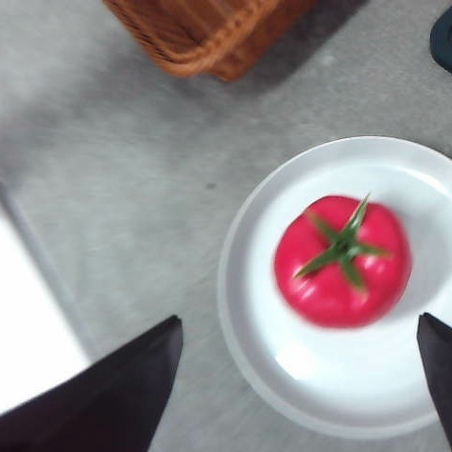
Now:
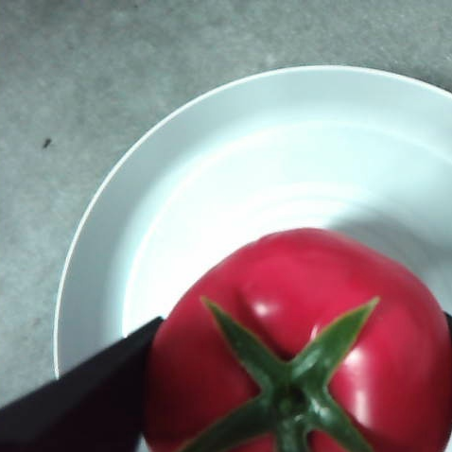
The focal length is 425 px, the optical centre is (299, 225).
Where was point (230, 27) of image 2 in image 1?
[312, 123]
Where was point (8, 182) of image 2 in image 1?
[188, 207]
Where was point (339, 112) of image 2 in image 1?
[370, 159]
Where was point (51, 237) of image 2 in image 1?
[212, 235]
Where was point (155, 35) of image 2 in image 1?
[272, 129]
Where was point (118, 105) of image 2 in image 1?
[252, 164]
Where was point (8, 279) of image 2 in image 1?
[186, 259]
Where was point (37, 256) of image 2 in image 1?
[204, 245]
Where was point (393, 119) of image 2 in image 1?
[397, 161]
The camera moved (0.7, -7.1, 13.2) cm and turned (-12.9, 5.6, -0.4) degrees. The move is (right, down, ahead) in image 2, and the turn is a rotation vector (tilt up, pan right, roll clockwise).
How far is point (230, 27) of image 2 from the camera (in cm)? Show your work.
Same point in image 1: (312, 123)
Lens distortion: small
Without the rotation = (312, 123) rotated by (12.9, -5.6, 0.4) degrees = (271, 14)
Shift in x = 271 − 230 = 41 px
Pixels from centre = 271 − 299 = -28 px
Depth = (focal length × move right − pixels from centre × move ahead) ÷ shift = (425 × 0.7 − (-28) × 13.2) ÷ 41 = (297.5 − (-369.6)) ÷ 41 = 667.1 ÷ 41 = 16.3 cm
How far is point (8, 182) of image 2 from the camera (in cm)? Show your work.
Same point in image 1: (188, 207)
Lens distortion: small
Without the rotation = (188, 207) rotated by (12.9, -5.6, 0.4) degrees = (138, 105)
Shift in x = 138 − 8 = 130 px
Pixels from centre = 138 − 299 = -161 px
Depth = (focal length × move right − pixels from centre × move ahead) ÷ shift = (425 × 0.7 − (-161) × 13.2) ÷ 130 = (297.5 − (-2125.2)) ÷ 130 = 2422.7 ÷ 130 = 18.6 cm
